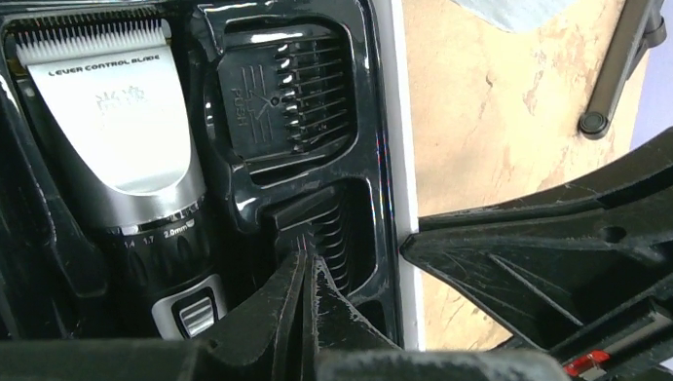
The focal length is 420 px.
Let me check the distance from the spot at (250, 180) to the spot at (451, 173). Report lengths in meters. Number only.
0.208
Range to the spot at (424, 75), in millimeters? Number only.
270
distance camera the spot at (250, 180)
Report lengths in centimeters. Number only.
13.9
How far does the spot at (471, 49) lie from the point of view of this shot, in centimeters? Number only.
30.1
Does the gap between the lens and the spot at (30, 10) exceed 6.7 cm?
yes
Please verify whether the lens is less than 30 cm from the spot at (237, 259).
yes
